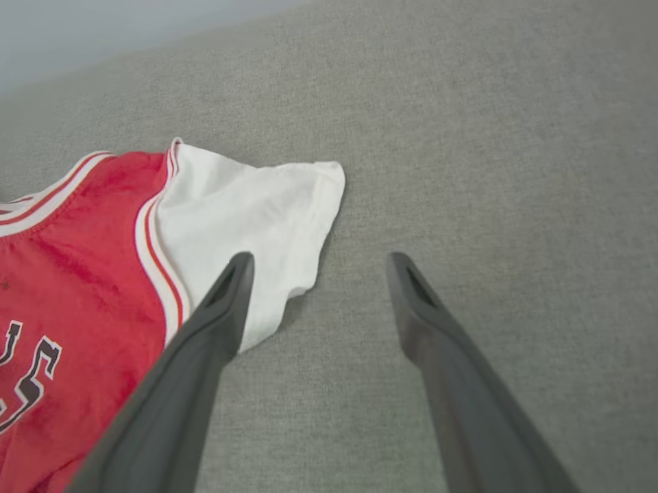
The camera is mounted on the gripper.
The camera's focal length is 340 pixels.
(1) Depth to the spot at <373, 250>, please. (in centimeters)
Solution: Approximately 18.7 centimeters.
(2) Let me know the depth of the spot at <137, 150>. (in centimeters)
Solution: Approximately 24.7 centimeters.
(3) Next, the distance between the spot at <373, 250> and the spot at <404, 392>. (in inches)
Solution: Approximately 2.9 inches.
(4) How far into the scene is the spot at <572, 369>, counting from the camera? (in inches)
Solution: Approximately 6.1 inches.
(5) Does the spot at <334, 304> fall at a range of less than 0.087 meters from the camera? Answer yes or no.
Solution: No.
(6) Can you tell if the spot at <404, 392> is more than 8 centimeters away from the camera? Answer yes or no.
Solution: Yes.
